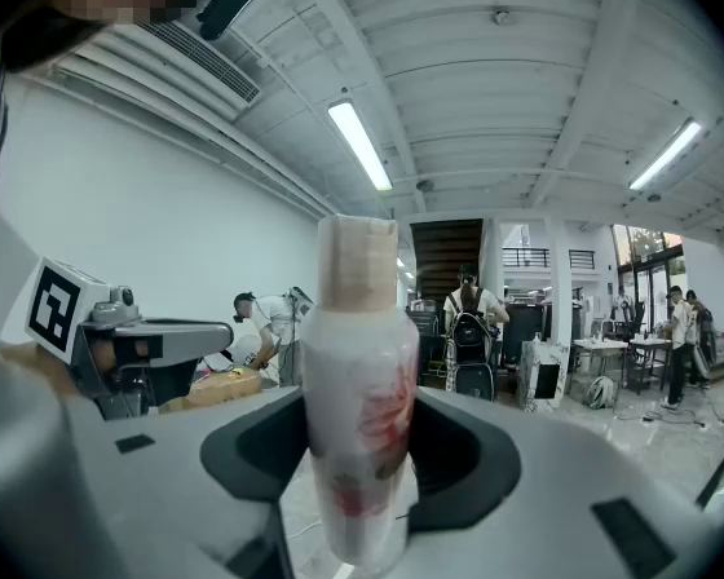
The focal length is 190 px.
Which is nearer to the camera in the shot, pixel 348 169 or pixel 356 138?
pixel 356 138

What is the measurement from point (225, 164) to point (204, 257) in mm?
1011

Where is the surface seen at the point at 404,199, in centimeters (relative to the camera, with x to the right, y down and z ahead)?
(67.9, -144.5, 294.3)

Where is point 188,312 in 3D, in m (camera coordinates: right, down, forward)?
(-1.713, 0.222, 1.530)

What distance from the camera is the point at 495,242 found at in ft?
8.74

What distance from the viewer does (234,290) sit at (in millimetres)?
2007

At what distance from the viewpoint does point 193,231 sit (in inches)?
60.72

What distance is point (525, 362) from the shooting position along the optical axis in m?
2.03

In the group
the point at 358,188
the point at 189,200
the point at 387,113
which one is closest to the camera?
the point at 387,113

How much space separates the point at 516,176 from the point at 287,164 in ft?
9.66

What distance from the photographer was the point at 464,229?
10.689 feet

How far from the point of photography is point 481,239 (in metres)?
3.32

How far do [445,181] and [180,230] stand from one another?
3.16 m

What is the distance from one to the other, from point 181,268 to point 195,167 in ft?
3.52

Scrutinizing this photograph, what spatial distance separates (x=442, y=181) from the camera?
237.1cm

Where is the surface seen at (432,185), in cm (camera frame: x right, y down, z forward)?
(77.9, -114.7, 194.1)

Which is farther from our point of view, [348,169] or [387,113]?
[348,169]

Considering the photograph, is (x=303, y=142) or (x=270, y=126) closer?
(x=270, y=126)

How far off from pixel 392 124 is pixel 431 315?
104.58 inches

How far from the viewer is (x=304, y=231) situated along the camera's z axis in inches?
119.10

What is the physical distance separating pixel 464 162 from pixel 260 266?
282.9 centimetres

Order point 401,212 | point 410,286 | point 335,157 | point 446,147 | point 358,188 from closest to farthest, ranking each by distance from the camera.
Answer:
1. point 446,147
2. point 335,157
3. point 358,188
4. point 401,212
5. point 410,286

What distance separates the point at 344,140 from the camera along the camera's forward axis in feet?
5.70
